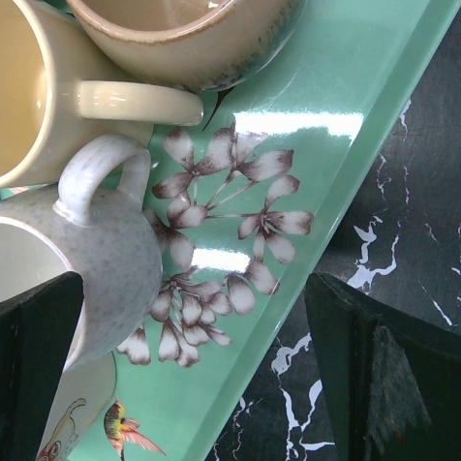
> In the camera's frame, with x right, y up, z backward, what is the (x, y, z) position of the off-white cup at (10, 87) in centimeters?
(-11.2, 8.1, -20.7)
> Using camera axes x right, y up, z backward, what displacement in centimeters would take the gripper's fingertips to the speckled off-white mug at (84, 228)?
(-4.9, 2.0, -1.8)
